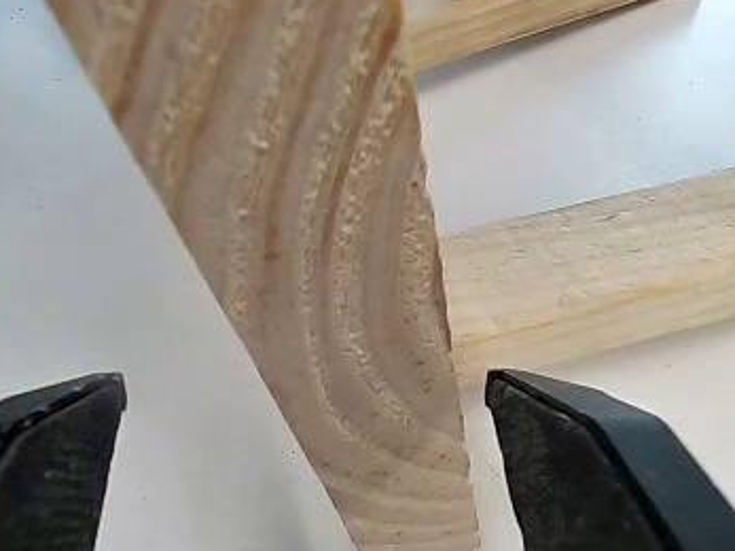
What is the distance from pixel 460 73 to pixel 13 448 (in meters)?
0.27

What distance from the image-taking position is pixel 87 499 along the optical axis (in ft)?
0.27

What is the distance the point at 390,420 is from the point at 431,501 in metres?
0.03

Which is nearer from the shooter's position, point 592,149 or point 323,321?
point 323,321

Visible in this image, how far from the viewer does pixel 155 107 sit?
7.0 cm

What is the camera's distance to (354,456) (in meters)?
0.11

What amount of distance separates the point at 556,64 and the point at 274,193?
0.24 m

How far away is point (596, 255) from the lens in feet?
0.59

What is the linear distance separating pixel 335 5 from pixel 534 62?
245 millimetres

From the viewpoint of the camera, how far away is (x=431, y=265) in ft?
0.32

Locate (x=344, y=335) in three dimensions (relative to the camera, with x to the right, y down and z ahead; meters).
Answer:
(-0.003, 0.009, 0.095)

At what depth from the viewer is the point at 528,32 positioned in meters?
0.31

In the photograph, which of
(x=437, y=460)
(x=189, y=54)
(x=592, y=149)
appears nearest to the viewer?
(x=189, y=54)

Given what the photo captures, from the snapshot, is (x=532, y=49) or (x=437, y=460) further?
(x=532, y=49)

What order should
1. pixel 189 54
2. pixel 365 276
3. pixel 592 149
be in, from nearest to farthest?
1. pixel 189 54
2. pixel 365 276
3. pixel 592 149

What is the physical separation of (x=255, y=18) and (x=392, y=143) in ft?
0.07

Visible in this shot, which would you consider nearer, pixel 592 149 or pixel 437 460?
pixel 437 460

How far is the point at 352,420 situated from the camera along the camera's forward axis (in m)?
0.10

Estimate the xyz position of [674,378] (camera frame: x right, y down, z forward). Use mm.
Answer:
(79, 27, 174)

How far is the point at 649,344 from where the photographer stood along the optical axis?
183 mm

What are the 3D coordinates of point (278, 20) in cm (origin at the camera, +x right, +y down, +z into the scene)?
(-1.0, -2.6, 7.1)

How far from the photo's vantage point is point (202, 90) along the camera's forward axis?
0.07 m
